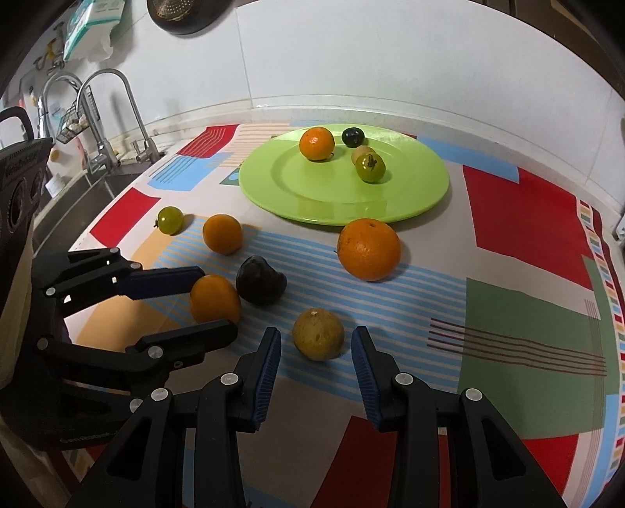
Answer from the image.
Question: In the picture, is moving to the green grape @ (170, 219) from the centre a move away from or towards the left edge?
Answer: Towards.

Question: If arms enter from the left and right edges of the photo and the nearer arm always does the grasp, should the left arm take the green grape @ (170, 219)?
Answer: Yes.

